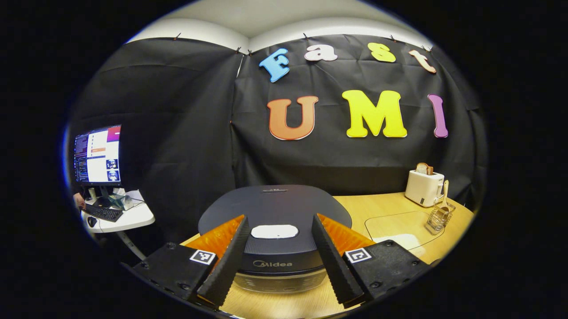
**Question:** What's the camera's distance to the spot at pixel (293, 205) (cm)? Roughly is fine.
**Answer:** 20

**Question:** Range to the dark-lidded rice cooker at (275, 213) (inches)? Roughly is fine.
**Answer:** 7

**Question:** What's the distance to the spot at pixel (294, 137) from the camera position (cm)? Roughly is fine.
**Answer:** 75

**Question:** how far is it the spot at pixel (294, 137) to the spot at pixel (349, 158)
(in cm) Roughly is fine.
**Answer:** 31

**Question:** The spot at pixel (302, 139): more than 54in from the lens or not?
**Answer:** no

